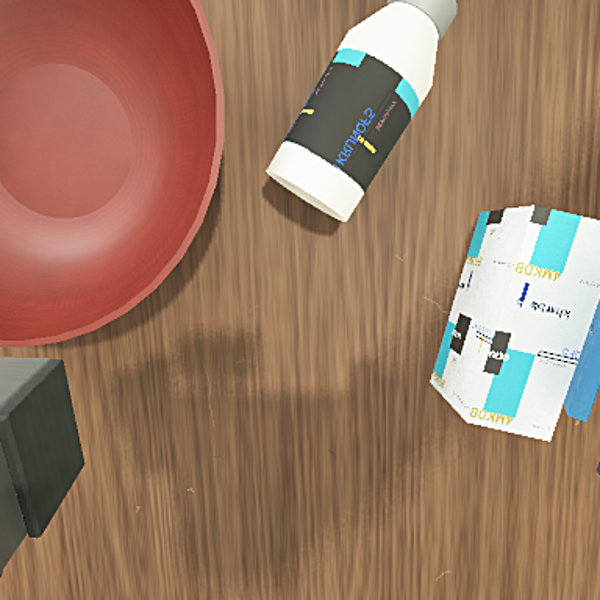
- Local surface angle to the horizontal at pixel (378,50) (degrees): 14
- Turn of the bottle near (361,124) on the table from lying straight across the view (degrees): 58
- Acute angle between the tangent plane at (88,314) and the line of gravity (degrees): 20
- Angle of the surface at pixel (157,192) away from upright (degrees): 58
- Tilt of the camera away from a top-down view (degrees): 9
